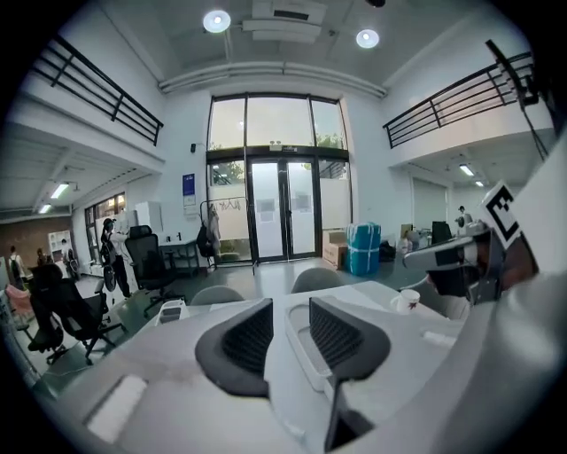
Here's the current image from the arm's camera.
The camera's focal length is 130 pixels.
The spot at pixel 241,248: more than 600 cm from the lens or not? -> no
